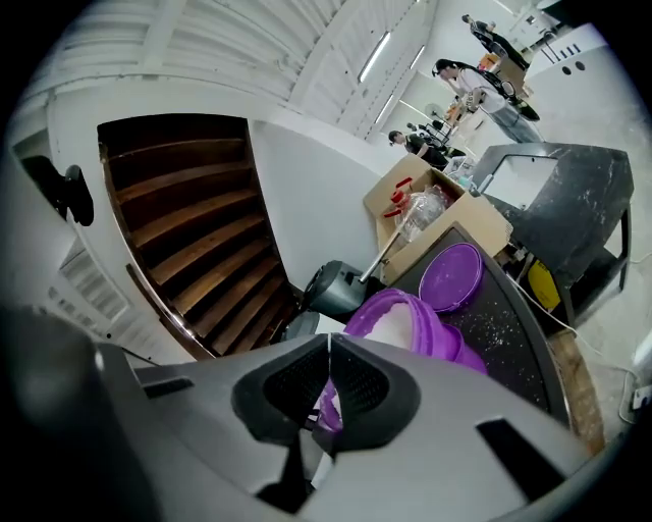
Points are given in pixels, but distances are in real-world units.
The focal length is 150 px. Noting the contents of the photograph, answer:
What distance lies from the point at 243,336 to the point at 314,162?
194.4 cm

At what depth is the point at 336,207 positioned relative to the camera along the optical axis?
4.598ft

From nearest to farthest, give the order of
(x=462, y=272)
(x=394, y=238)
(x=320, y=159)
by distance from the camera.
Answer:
(x=462, y=272) → (x=394, y=238) → (x=320, y=159)

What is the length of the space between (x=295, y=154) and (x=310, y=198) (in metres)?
0.434

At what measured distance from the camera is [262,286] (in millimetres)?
1773

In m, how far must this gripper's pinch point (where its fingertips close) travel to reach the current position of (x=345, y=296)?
1.123

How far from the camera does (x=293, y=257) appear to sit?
1.824 metres

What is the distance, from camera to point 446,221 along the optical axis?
0.516 metres

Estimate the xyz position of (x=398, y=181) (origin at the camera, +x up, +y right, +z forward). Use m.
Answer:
(0.583, 0.522, 1.044)

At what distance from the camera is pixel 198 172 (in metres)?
0.880

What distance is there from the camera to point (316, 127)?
1.409 meters

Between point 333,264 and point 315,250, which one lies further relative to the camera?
point 315,250

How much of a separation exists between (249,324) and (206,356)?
585mm

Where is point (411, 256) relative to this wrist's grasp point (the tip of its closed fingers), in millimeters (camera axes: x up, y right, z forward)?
(64, 362, 524)

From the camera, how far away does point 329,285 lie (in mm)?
1203

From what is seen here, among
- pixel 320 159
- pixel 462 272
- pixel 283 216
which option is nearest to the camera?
pixel 462 272

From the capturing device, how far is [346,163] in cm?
119.6

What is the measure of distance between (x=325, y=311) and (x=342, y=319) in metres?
0.158

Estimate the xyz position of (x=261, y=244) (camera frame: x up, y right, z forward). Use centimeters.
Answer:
(16.2, -76.1, 162.2)

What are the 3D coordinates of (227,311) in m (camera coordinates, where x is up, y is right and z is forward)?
(-0.478, -0.928, 1.211)

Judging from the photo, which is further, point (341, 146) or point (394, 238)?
point (341, 146)

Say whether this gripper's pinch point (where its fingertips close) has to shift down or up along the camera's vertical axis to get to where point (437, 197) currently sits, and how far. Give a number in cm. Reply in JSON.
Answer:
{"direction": "up", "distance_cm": 33.8}

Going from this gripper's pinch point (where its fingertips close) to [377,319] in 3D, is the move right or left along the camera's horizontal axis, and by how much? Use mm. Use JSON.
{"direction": "right", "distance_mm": 78}

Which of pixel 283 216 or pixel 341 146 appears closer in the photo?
pixel 341 146

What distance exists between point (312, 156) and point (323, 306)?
4.289 feet

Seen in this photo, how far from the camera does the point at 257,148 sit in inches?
50.13

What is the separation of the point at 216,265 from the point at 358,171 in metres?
1.494
